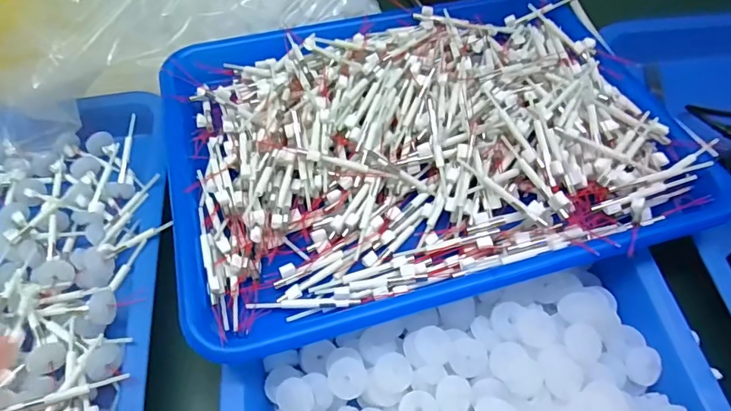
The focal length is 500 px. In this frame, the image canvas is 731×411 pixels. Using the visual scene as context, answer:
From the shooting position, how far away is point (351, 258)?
300 mm

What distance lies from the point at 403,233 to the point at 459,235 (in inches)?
1.34

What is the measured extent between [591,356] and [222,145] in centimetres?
25.6

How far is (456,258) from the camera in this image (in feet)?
0.977

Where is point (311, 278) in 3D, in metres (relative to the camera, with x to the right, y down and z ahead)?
(-0.032, 0.042, 0.292)

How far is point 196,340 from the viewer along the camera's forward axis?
26.0 cm

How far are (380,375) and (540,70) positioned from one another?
0.766ft

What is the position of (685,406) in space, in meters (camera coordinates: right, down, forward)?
(0.169, 0.106, 0.276)

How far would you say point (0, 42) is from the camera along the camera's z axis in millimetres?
388

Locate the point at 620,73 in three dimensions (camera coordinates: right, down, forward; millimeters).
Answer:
(185, -96, 370)

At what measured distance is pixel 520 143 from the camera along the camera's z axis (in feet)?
1.044

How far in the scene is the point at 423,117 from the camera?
13.04 inches

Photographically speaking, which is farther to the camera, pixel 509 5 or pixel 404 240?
pixel 509 5

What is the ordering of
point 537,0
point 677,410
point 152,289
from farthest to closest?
point 537,0 > point 152,289 > point 677,410

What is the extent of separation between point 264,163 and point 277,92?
6.2 cm

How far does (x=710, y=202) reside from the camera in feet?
1.012

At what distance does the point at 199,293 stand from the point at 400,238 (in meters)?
0.122

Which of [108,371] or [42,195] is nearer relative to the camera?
[108,371]

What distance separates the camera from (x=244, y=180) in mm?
308

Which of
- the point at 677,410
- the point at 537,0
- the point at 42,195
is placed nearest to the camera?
the point at 677,410

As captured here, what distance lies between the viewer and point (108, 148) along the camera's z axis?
400 millimetres

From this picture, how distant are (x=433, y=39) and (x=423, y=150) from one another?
4.55 inches

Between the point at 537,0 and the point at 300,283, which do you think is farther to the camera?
the point at 537,0
